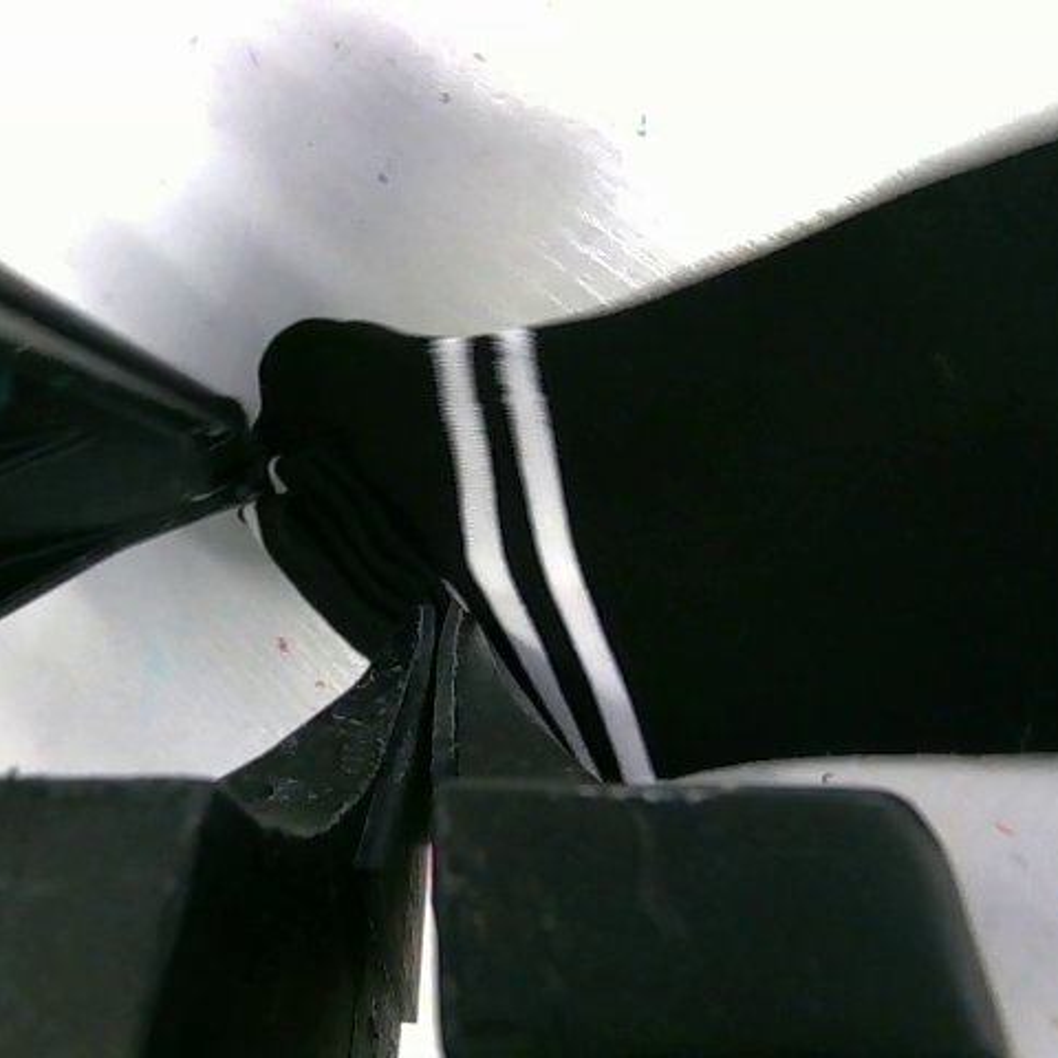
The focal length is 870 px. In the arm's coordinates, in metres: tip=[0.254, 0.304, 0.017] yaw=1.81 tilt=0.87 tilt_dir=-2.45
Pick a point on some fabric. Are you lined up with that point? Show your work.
Fabric: pixel (816, 501)
Where the gripper would land if it went straight down: (459, 625)
Gap right in the image ~ 0.060 m
Gap up in the image ~ 0.025 m
Image right, in the arm's axes = (cos(yaw), sin(yaw)) = (cos(1.81), sin(1.81)) = (-0.237, 0.972)
Image up, in the arm's axes = (-sin(yaw), cos(yaw)) = (-0.972, -0.237)
Move = gap right * image right + gap up * image up = 0.060 * (-0.237, 0.972) + 0.025 * (-0.972, -0.237) = (-0.039, 0.052) m
Goal = tip + move = (0.254, 0.304) + (-0.039, 0.052) = (0.215, 0.356) m
Length of the move = sqrt((-0.039)**2 + 0.052**2) = 0.065 m
Lined up (within 0.02 m)? 0.065 >= 0.02, so no
